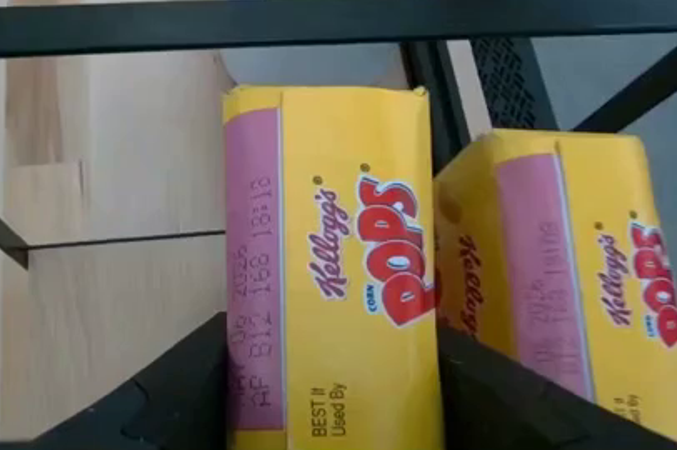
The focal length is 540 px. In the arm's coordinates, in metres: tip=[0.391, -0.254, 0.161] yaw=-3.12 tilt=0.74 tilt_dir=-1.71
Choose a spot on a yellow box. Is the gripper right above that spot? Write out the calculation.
Yellow box: at (325, 299)
Where the gripper would land: (322, 335)
Error right in the image ≈ -0.005 m
Error up in the image ≈ 0.000 m
Image right, in the arm's axes = (cos(yaw), sin(yaw)) = (cos(-3.12), sin(-3.12)) = (-1.000, -0.022)
Image up, in the arm's axes = (-sin(yaw), cos(yaw)) = (0.022, -1.000)
Move = error right × image right + error up × image up = -0.005 × (-1.000, -0.022) + 0.000 × (0.022, -1.000) = (0.005, 0.000) m
Goal = tip + move = (0.391, -0.254) + (0.005, 0.000) = (0.396, -0.254) m
Distance to move = √(0.005² + 0.000²) = 0.005 m
Lined up (within 0.02 m)? 0.005 < 0.02, so yes
